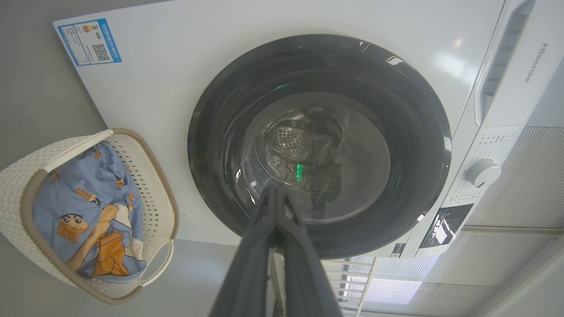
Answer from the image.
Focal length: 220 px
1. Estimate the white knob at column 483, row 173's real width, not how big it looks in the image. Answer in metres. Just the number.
0.051
